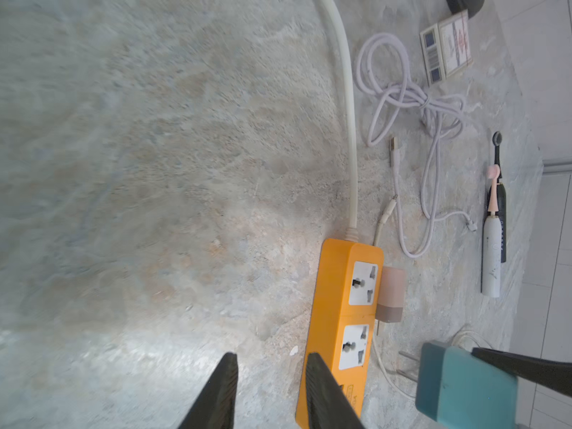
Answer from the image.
Query: Figure out whether the point at <384, 79> or the point at <8, 103> is nearer the camera.
Result: point at <8, 103>
Query: What's the camera's distance to the point at <417, 289>? (in inches) Round it. Digits only.
Result: 12
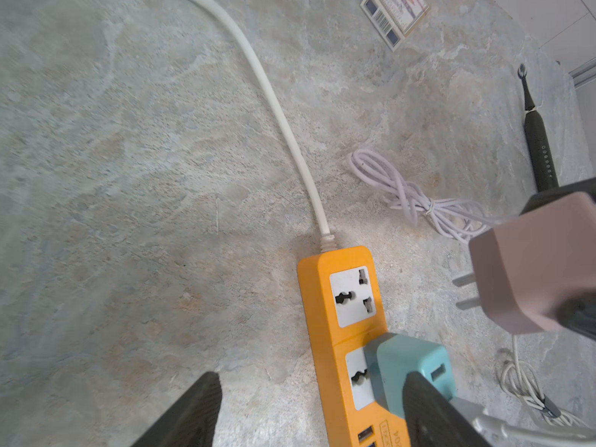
Query: Figure out whether the point at <349, 369> or the point at <499, 381> is nearer the camera.
Result: point at <349, 369>
Query: What's the camera's distance to the point at <489, 30>? (in inches) Round it. Digits only.
Result: 16
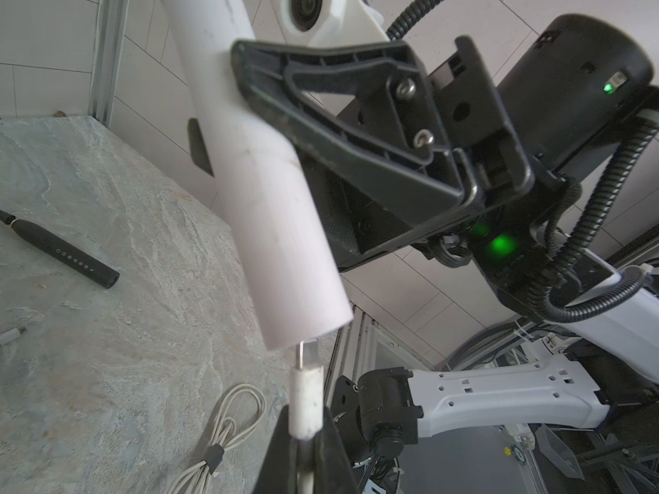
Query: Figure out whether the point at <578, 103> or the point at <94, 191> is nearer the camera.
Result: point at <578, 103>
Query: What's the camera's distance to the point at <572, 89>? (in inches) Round it. Digits only.
Result: 6
